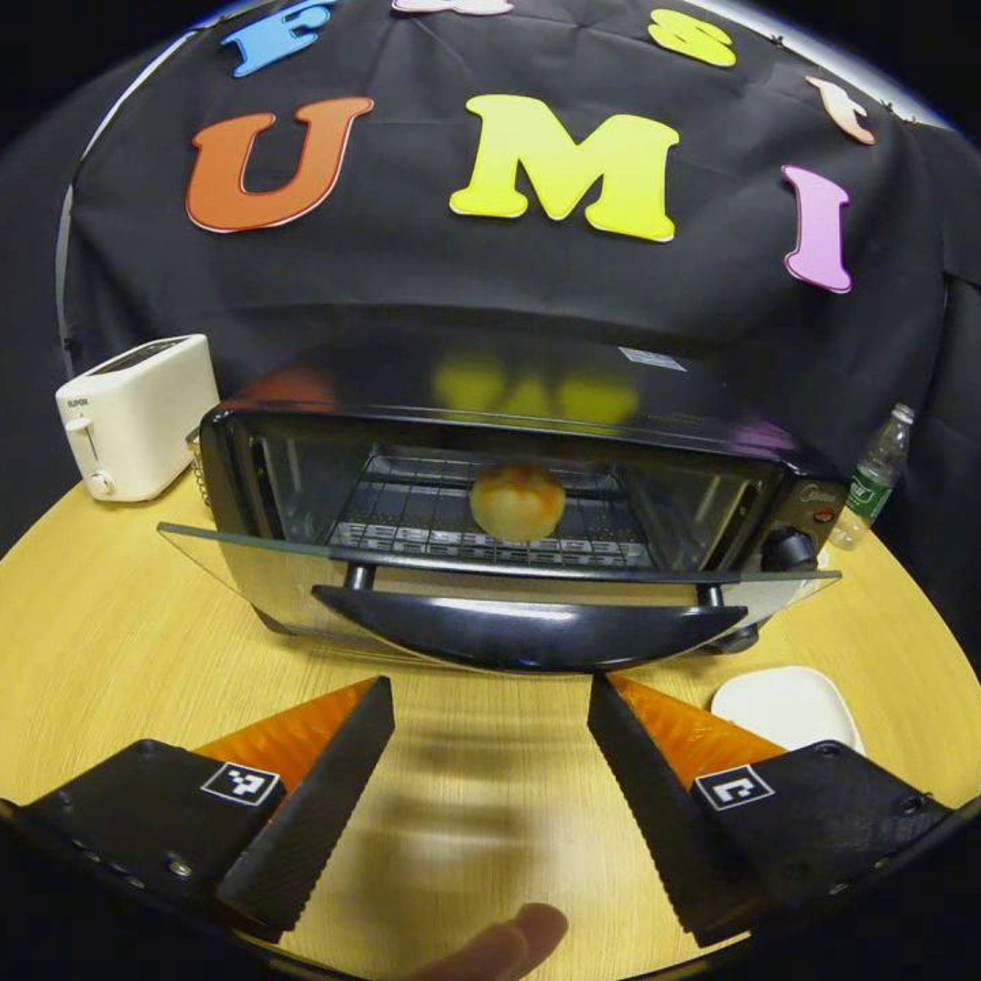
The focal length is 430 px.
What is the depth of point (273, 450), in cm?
19.3
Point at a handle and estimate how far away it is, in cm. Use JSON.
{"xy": [499, 635], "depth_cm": 11.5}
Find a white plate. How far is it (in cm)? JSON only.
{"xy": [784, 703], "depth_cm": 23.3}
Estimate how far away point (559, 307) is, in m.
0.537
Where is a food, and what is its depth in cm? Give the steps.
Position in the image: (517, 495)
Edges: (470, 502), (564, 502)
Apparent span = 564 - 470 = 94 px
True span ≈ 6.3 cm
Distance from the camera = focal length · true span / apparent span = 430 · 6.3 / 94 = 28.8 cm
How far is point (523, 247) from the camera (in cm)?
48.9
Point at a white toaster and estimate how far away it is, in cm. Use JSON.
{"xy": [135, 403], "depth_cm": 30.3}
